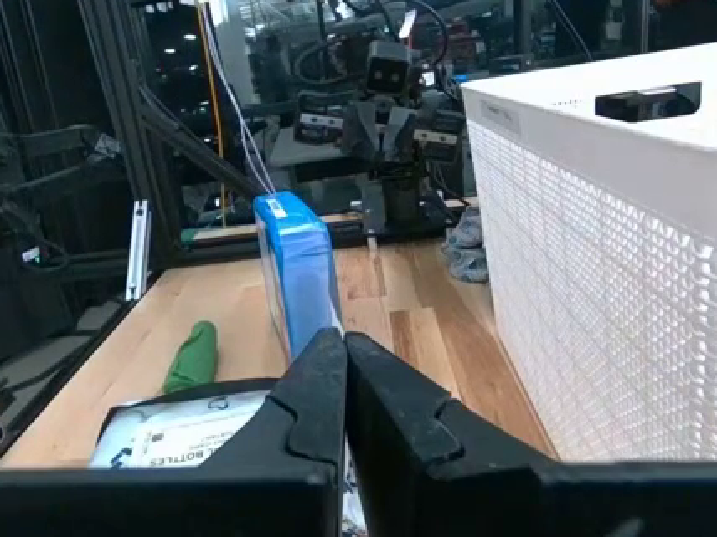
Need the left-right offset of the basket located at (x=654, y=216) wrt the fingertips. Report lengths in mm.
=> To line the gripper up with the basket located at (x=654, y=216), it needs to move 95 millimeters to the right.
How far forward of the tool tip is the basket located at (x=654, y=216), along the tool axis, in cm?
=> Along the gripper's pointing direction, the basket located at (x=654, y=216) lies ahead of the fingertips by 5.9 centimeters.
